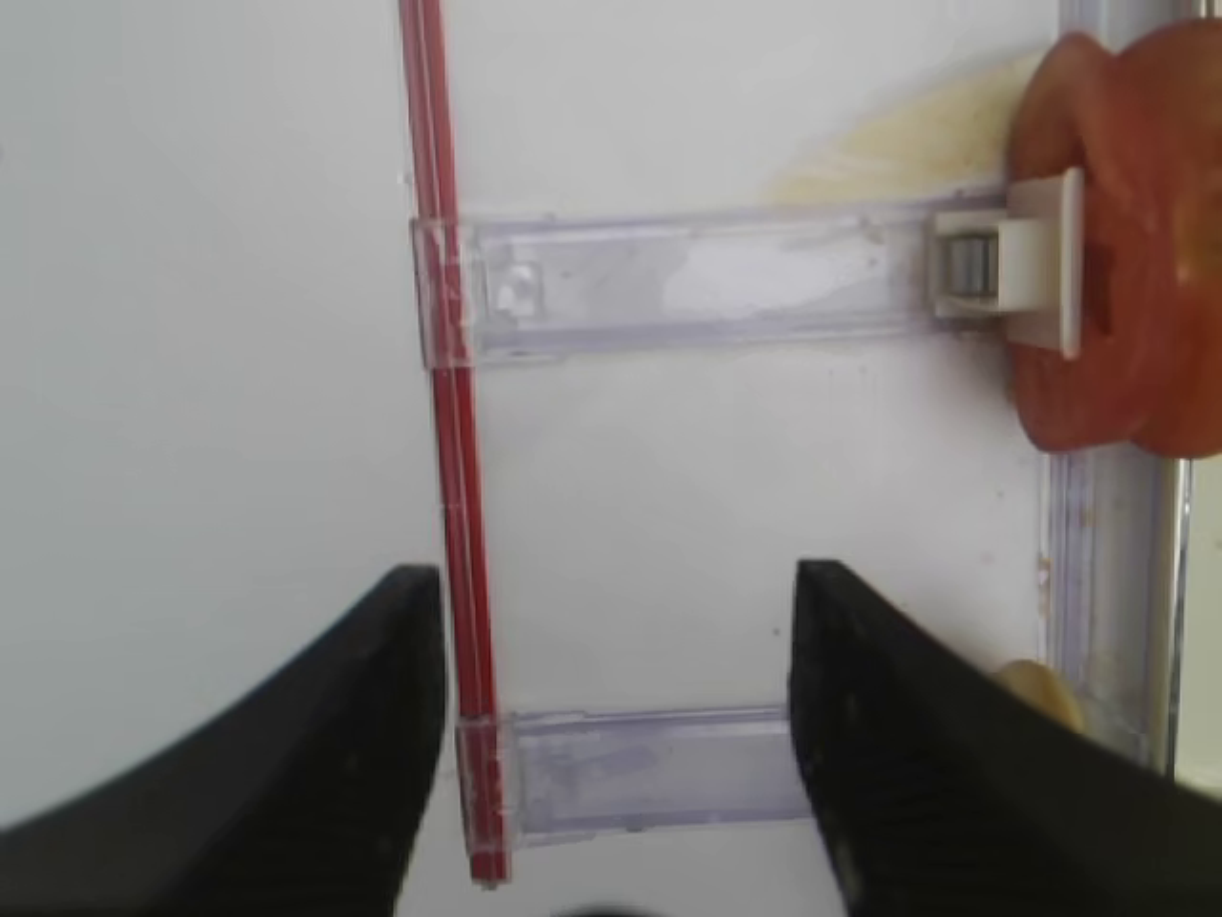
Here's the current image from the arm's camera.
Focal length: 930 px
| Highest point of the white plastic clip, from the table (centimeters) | 5 |
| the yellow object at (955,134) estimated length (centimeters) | 6 |
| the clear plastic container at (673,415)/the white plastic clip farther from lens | clear plastic container |
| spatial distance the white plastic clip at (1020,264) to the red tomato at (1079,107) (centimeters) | 3 |
